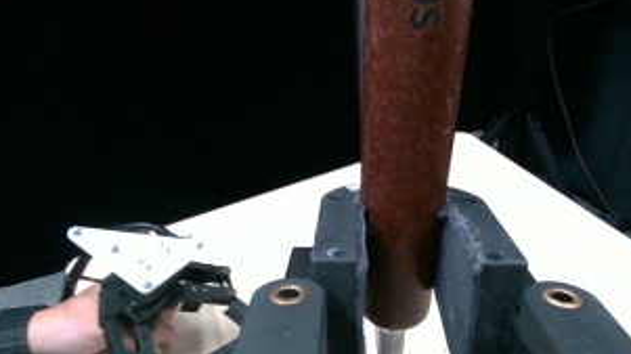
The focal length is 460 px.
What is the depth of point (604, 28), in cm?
120.3
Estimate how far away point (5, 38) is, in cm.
86.1
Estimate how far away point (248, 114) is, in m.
1.119
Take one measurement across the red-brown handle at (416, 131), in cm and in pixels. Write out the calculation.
Real size ≈ 1.6 cm
Edge pixels: (364, 130), (454, 133)
Size in pixels = √((454 − 364)² + (133 − 130)²) = 90 px
